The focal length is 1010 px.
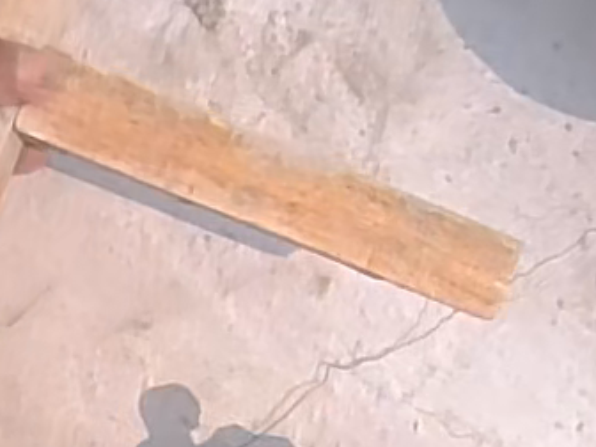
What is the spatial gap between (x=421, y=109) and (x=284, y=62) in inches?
3.11

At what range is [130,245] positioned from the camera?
52.5 cm

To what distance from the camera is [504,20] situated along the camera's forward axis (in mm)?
607

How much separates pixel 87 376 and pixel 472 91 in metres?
0.260

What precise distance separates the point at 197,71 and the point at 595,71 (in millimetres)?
232

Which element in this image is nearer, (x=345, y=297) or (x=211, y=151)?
(x=211, y=151)

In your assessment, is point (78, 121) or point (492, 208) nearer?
point (78, 121)

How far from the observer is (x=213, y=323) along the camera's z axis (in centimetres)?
52.8

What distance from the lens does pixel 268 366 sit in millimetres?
529

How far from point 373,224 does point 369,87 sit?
0.180 metres

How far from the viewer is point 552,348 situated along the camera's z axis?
1.814 ft

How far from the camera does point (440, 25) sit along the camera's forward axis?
570 millimetres

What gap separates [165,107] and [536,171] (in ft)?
0.858

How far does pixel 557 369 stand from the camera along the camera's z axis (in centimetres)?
55.3

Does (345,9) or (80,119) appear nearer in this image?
(80,119)

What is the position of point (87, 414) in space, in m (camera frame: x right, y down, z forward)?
(-0.108, 0.098, 0.512)

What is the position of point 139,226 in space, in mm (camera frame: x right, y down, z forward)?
(-83, 1, 526)

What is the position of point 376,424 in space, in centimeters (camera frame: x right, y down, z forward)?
(4.1, 10.6, 53.3)

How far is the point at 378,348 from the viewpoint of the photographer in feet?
1.762

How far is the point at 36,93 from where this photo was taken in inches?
14.17

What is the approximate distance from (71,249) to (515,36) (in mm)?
287
